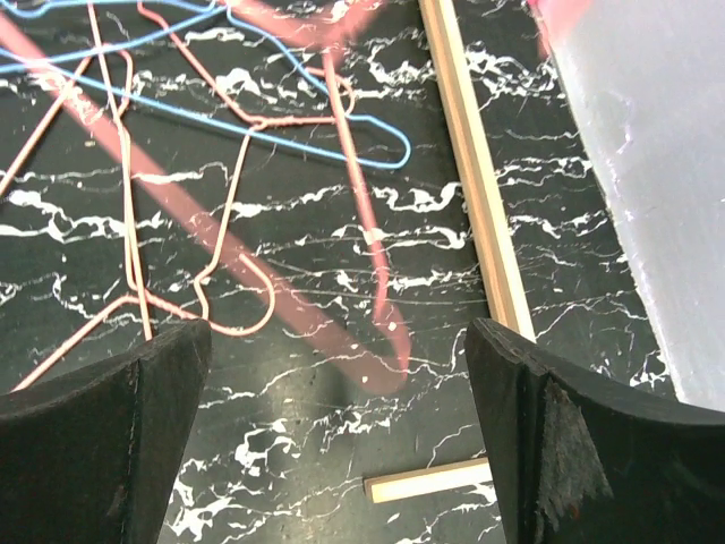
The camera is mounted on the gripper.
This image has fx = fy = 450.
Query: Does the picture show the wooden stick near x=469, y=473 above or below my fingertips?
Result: The wooden stick near x=469, y=473 appears below the fingertips in the picture.
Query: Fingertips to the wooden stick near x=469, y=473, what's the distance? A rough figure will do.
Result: Right now, the wooden stick near x=469, y=473 is 0.23m from the gripper tips.
